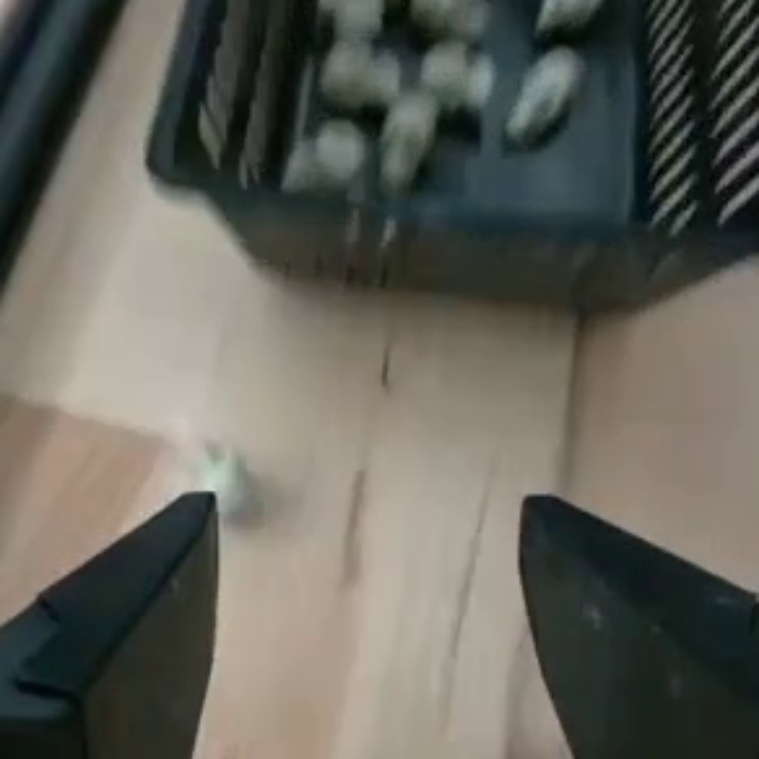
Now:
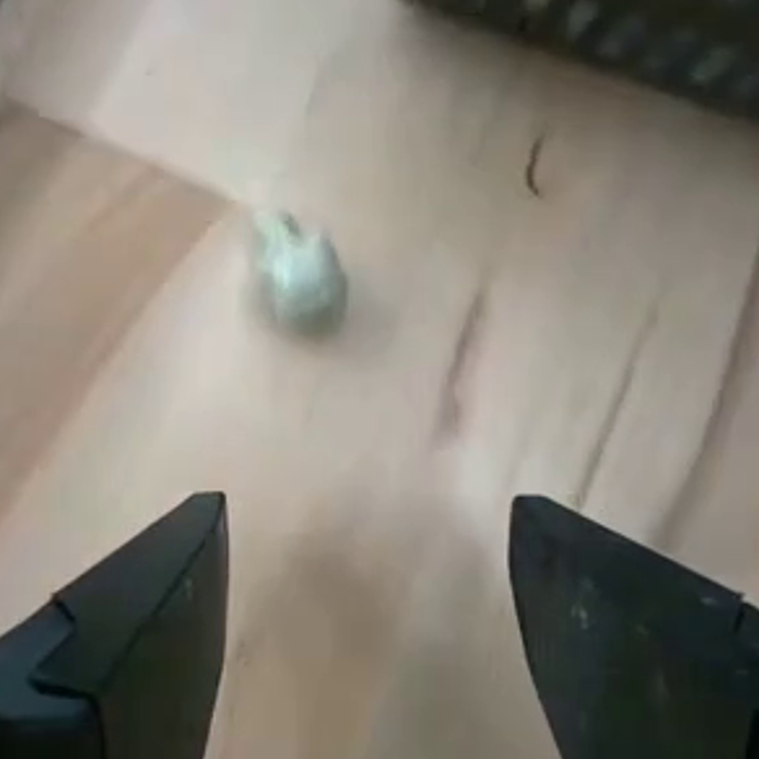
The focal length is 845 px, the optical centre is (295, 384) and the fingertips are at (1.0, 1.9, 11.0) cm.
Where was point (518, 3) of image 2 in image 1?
[342, 257]
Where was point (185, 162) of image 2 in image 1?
[132, 417]
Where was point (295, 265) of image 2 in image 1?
[217, 478]
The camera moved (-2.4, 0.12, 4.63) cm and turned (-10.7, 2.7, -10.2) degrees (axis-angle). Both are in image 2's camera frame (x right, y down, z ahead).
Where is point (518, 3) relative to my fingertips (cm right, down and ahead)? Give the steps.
Same point in image 1: (342, 257)
Lens distortion: small
With the camera's turn undone = (342, 257) rotated by (10.7, -2.7, 10.2) degrees = (341, 98)
Parallax in x = 341 - 518 = -177 px
Pixels from centre = 341 - 295 = 46 px
Depth = (focal length × move right - pixels from centre × move ahead) / parallax = (845 × (-2.4) - 46 × 4.63) / (-177) = (-2028 - 212.98) / (-177) = -2240.98 / (-177) = 12.7 cm
Right of the camera = (x - centre x) × depth / focal length = (518 - 295) × 12.7 / 845 = 3.4 cm
Down from the camera = (y - centre y) × depth / focal length = (3 - 384) × 12.7 / 845 = -5.7 cm
Offset = (right, down, depth) - fingertips = (3.4, -5.7, 12.7) - (1.0, 1.9, 11.0) = (2.4, -7.6, 1.7) cm
Is that point where the fingertips would close? no
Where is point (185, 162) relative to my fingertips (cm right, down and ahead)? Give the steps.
Same point in image 1: (132, 417)
Lens distortion: small
With the camera's turn undone = (132, 417) rotated by (10.7, -2.7, 10.2) degrees = (99, 225)
Parallax in x = 99 - 185 = -86 px
Pixels from centre = 99 - 295 = -196 px
Depth = (focal length × move right - pixels from centre × move ahead) / parallax = (845 × (-2.4) - (-196) × 4.63) / (-86) = (-2028 - (-907.48)) / (-86) = -1120.52 / (-86) = 13.0 cm
Right of the camera = (x - centre x) × depth / focal length = (185 - 295) × 13.0 / 845 = -1.7 cm
Down from the camera = (y - centre y) × depth / focal length = (162 - 384) × 13.0 / 845 = -3.4 cm
Offset = (right, down, depth) - fingertips = (-1.7, -3.4, 13.0) - (1.0, 1.9, 11.0) = (-2.7, -5.3, 2.0) cm
Is that point where the fingertips would close? no
